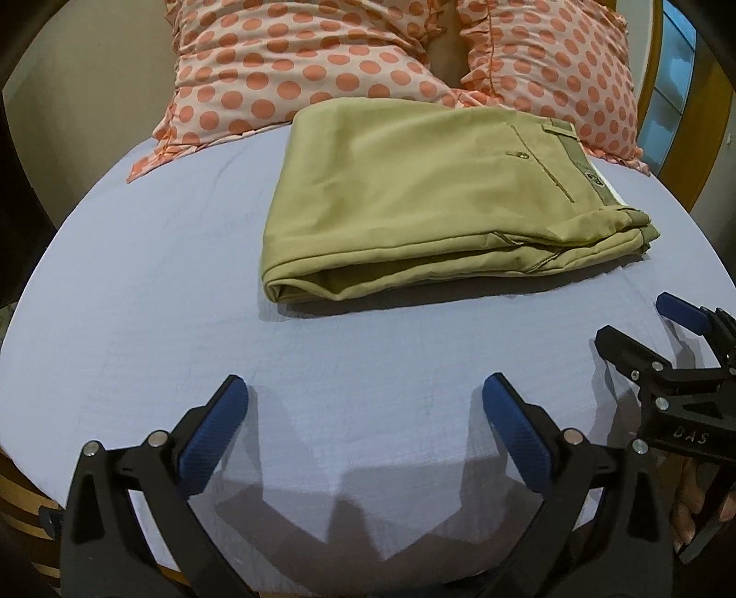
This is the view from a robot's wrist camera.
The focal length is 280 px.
> What's the z-distance of the point at 177,278 from the camera? Tell me briefly.
It's roughly 142mm from the lens.
> Find the difference in distance from the camera, the point at 595,272 versus the point at 284,269. Tell me briefly.
35mm farther.
> Which one's further back, the point at 251,406 or the point at 370,318? Tell me briefly.
Farther: the point at 370,318
> When you look at this picture and think about how far things are from the camera, which would you say is nearer, the point at 466,123 or the point at 510,242? Tell me briefly.
The point at 510,242.
> Estimate, in the real 3D scene, the distance from the point at 466,123 to the point at 510,242. Tell me briefly.
Roughly 165mm.
